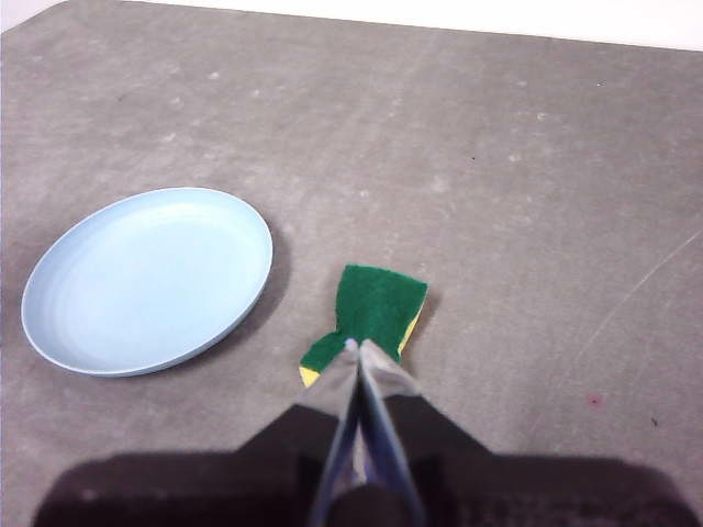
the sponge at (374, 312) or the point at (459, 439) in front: The point at (459, 439)
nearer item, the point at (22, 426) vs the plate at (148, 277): The point at (22, 426)
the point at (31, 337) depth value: 37.2 cm
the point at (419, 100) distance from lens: 58.9 cm
